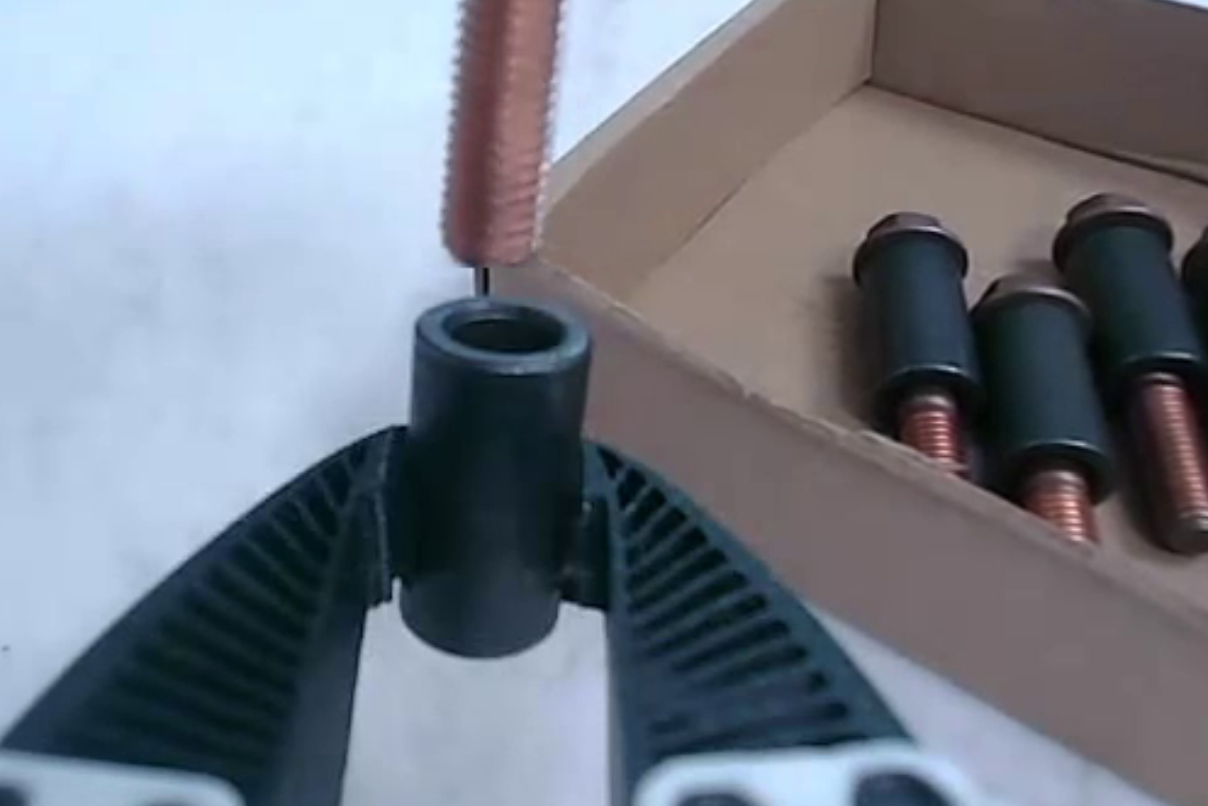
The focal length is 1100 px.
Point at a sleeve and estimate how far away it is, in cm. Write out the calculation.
Location: (500, 544)
Edge pixels: (469, 655), (513, 299)
Span in pixels = sqrt((513 - 469)^2 + (655 - 299)^2) = 359 px
Physical span: about 4.1 cm
Distance = focal length * physical span / span in pixels = 1100 * 4.1 / 359 = 12.6 cm
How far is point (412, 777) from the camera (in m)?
0.168
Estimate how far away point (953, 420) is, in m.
0.197
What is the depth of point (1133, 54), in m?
0.252
